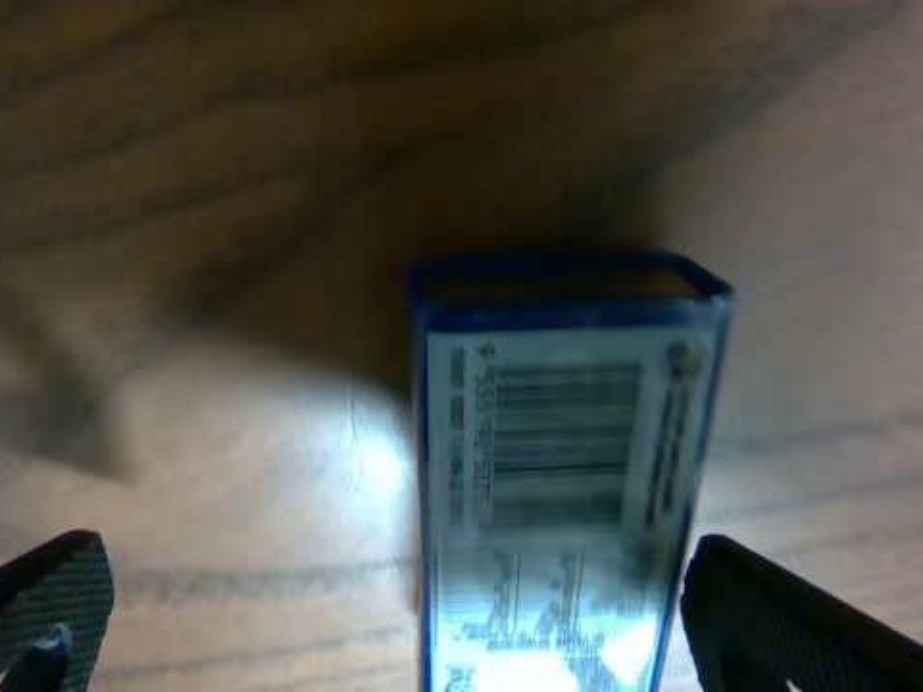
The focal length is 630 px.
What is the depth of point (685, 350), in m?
0.071
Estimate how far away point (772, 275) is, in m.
0.092
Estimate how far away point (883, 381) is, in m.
0.099
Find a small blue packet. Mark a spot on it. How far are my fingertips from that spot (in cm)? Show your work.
Where the fingertips would meet: at (385, 567), depth: about 9.5 cm
Small blue packet: at (568, 348), depth: about 7.1 cm
Ahead = object depth - fingertip depth = 7.1 - 9.5 = -2.4 cm
Right of the fingertips: about 2.1 cm
Down from the fingertips: about -3.3 cm
Distance = sqrt(ahead^2 + right^2 + down^2) = sqrt((-2.4)^2 + 2.1^2 + (-3.3)^2) = 4.6 cm
